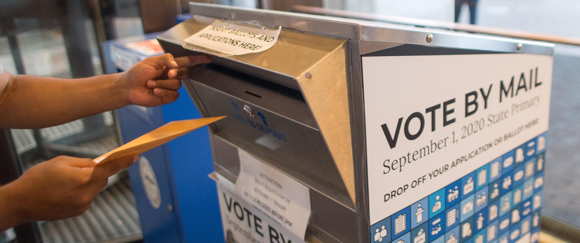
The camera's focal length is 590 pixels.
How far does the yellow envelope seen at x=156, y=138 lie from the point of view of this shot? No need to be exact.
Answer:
Roughly 34in
